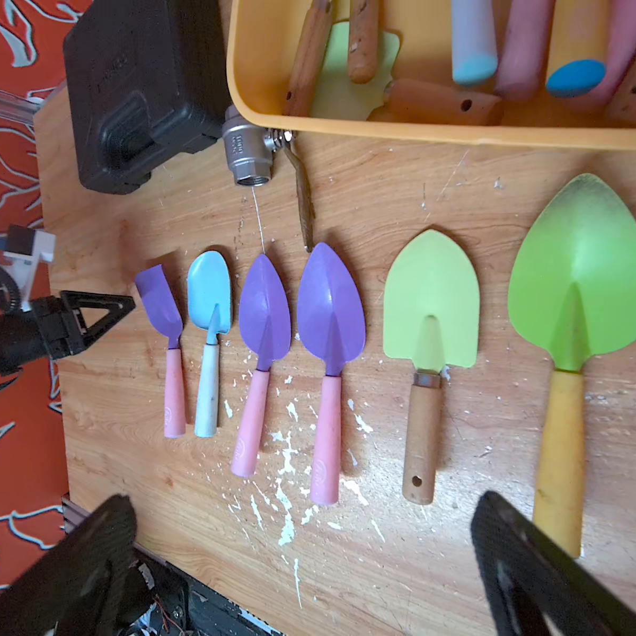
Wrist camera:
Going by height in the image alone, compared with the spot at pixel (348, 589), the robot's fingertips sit higher.
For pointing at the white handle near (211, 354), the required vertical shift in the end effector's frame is down.
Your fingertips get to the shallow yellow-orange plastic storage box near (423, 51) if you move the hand 9 cm right, 13 cm up and 26 cm forward.
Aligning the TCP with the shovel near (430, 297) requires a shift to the right.
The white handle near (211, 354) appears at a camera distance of 42 cm.
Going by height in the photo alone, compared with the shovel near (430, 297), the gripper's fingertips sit lower.
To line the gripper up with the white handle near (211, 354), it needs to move 11 cm left.
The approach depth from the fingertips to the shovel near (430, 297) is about 19 cm.
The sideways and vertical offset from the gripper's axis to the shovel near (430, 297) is 10 cm right and 3 cm down.
